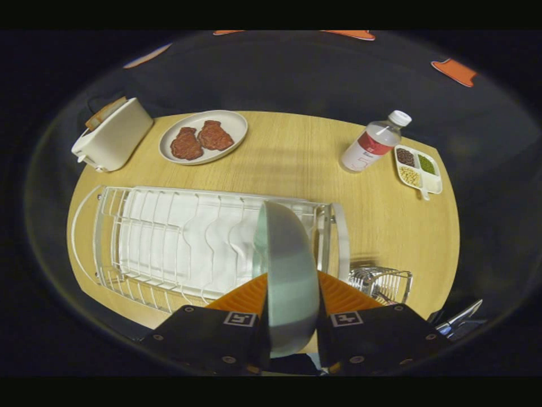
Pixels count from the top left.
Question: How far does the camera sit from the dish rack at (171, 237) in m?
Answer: 0.249

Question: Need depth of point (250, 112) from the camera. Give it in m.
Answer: 0.332

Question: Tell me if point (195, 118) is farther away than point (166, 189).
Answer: yes

